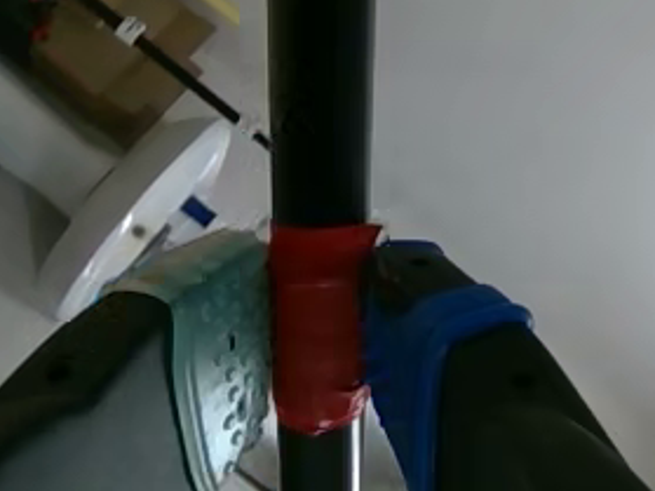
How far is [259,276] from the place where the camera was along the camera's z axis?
123mm

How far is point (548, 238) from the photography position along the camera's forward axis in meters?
2.125

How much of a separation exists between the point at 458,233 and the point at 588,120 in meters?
0.685

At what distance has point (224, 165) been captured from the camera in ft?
8.288

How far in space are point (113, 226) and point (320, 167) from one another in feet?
6.208

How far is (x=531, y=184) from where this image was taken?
6.561 feet

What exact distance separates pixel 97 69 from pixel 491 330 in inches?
85.19

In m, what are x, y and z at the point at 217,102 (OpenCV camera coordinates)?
(-0.190, -0.251, 1.630)

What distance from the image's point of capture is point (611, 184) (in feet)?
6.020

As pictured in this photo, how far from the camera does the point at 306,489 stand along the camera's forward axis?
0.136 metres

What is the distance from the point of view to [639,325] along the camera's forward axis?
2.195m

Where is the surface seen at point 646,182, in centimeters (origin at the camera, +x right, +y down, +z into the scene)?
(62.8, -12.5, 176.2)

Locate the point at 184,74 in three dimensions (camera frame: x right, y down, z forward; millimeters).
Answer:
(-248, -301, 1638)

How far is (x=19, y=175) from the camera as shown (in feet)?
7.032

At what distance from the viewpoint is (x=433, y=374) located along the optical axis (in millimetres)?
98

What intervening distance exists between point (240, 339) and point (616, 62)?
156.7 centimetres
